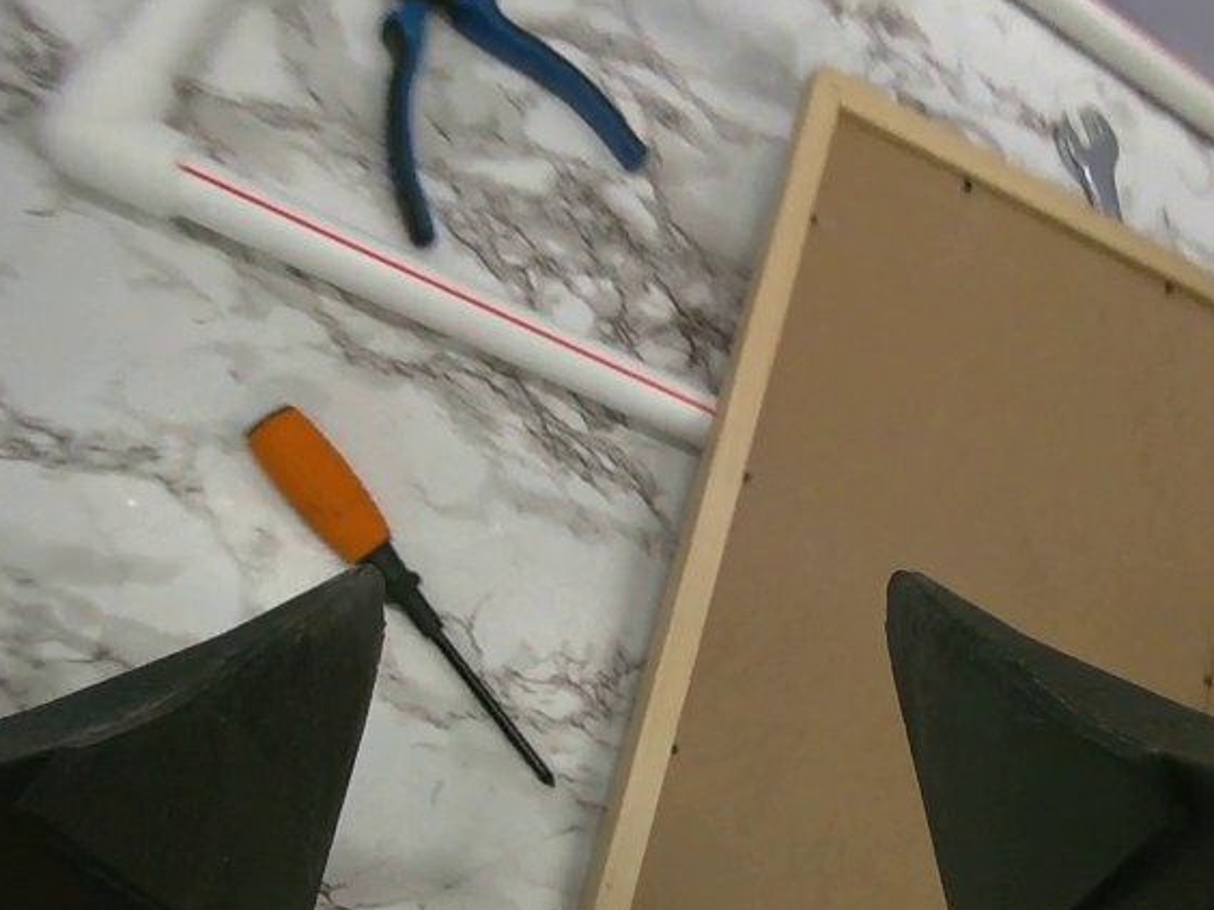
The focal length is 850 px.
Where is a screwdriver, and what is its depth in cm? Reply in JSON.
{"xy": [289, 446], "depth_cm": 31.8}
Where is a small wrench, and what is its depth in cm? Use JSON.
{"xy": [1088, 151], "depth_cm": 54.6}
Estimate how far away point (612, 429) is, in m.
0.392
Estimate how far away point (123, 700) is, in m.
0.088
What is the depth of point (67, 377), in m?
0.313
